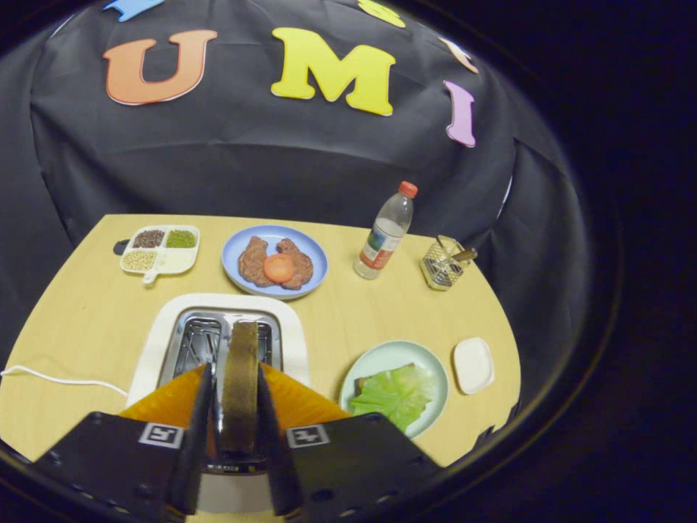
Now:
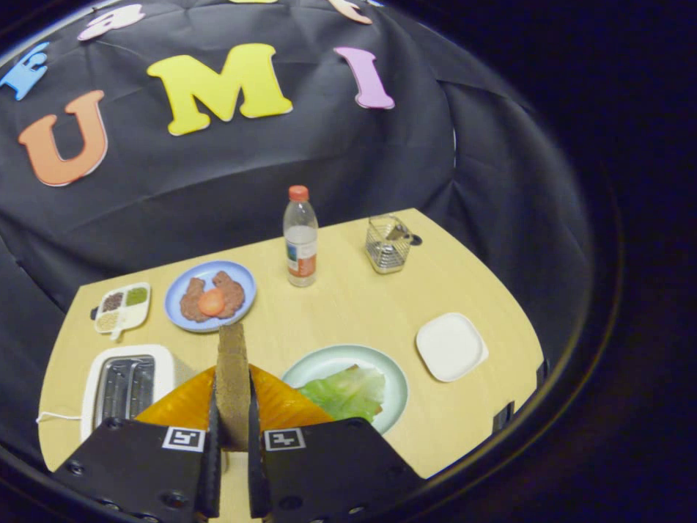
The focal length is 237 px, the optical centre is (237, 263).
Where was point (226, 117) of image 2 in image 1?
[331, 98]
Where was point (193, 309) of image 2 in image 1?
[255, 269]
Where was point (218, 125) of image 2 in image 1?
[320, 102]
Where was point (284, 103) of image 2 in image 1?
[387, 107]
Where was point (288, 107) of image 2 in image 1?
[388, 112]
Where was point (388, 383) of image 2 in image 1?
[435, 384]
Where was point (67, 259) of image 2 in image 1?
[99, 182]
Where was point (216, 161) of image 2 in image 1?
[309, 132]
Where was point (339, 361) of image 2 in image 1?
[402, 357]
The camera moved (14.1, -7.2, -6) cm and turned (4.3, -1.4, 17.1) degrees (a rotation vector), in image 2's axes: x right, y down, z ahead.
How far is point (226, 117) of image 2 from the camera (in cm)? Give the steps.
Match in image 1: (331, 98)
Lens distortion: too large to triangulate
Estimated depth: about 52.5 cm
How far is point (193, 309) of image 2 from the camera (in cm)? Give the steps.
Match in image 1: (255, 269)
Lens distortion: too large to triangulate
Estimated depth: about 47.6 cm
